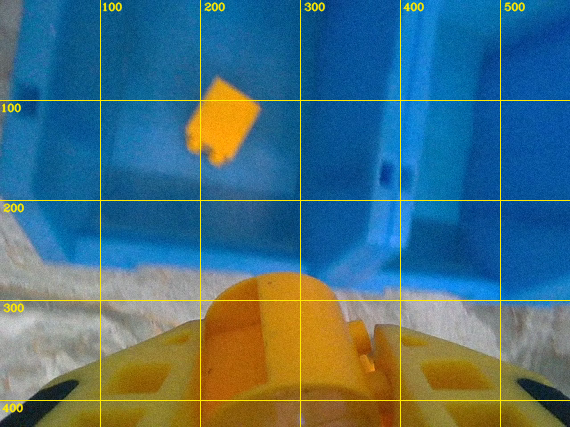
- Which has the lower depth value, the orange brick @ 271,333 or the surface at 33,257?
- It's the orange brick @ 271,333.
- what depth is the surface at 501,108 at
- I'd estimate 27.8 centimeters.
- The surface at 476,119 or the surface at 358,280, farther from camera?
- Probably the surface at 476,119.
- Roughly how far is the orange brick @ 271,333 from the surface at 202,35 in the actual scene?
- About 22.9 centimeters, straight-line.
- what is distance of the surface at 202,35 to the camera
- Roughly 23.7 centimeters.
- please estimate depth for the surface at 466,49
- About 30.0 centimeters from the camera.
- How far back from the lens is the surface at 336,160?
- Roughly 20.0 centimeters.
